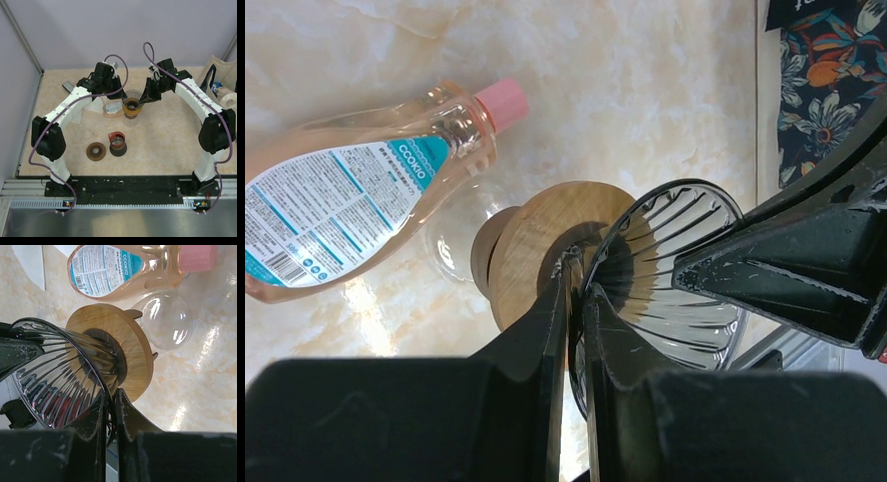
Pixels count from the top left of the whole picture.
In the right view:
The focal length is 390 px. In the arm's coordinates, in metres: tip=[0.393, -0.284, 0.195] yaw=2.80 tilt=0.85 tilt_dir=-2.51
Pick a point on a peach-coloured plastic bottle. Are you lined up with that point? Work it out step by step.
Peach-coloured plastic bottle: pixel (356, 191)
Going straight down, the gripper lands at: (529, 269)
Offset right in the image ≈ -0.062 m
Offset up in the image ≈ 0.033 m
Image right, in the arm's axes = (cos(yaw), sin(yaw)) = (cos(2.80), sin(2.80)) = (-0.942, 0.335)
Image up, in the arm's axes = (-sin(yaw), cos(yaw)) = (-0.335, -0.942)
Move = offset right × image right + offset up × image up = -0.062 × (-0.942, 0.335) + 0.033 × (-0.335, -0.942) = (0.047, -0.052) m
Goal = tip + move = (0.393, -0.284) + (0.047, -0.052) = (0.440, -0.336) m
Length of the move = √(0.047² + (-0.052)²) = 0.070 m
Lined up (within 0.02 m)? 0.070 ≥ 0.02, so no
